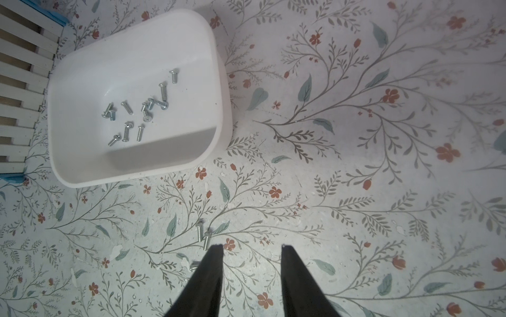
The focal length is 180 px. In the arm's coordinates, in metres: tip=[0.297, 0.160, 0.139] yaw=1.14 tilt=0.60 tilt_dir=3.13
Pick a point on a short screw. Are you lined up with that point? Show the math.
Short screw: pixel (162, 85)
Where the gripper would land, going straight down: (279, 207)
Error right in the picture ≈ -0.171 m
Error up in the picture ≈ 0.158 m
Picture right, in the arm's axes = (cos(yaw), sin(yaw)) = (cos(1.14), sin(1.14)) = (0.418, 0.909)
Picture up, in the arm's axes = (-sin(yaw), cos(yaw)) = (-0.909, 0.418)
Move = error right * picture right + error up * picture up = -0.171 * (0.418, 0.909) + 0.158 * (-0.909, 0.418) = (-0.215, -0.089) m
New position = tip + move = (0.297, 0.160) + (-0.215, -0.089) = (0.082, 0.071) m
Length of the move = sqrt((-0.215)^2 + (-0.089)^2) = 0.233 m
Lined up (within 0.02 m)? 0.233 >= 0.02, so no
